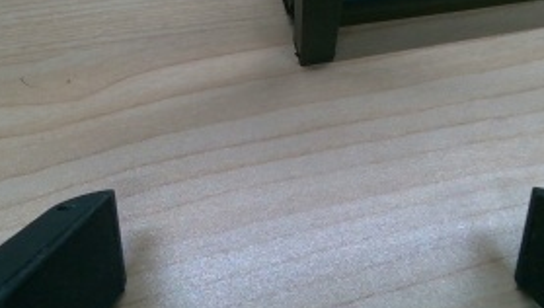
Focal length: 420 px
Query: So how far away from us is the surface at x=505, y=127 in this picture, in cm? Roughly is fine.
Result: 9 centimeters.
Query: Tell me if the surface at x=178, y=18 is nearer to the camera than 20 centimeters. Write 1 for yes and 0 for no.
Result: 1
Query: farther from camera: the surface at x=221, y=18 than the surface at x=412, y=209? Write 1 for yes and 0 for no.
Result: 1
Query: how far between the surface at x=127, y=301 and the surface at x=221, y=18
Give it in cm. Roughly is fine.
Result: 7 centimeters.
Query: What's the depth to the surface at x=342, y=184, in cm? Roughly is fine.
Result: 8 centimeters.
Query: I'd like the distance from the camera to the surface at x=127, y=301. Give it in cm. Roughly is fine.
Result: 7 centimeters.
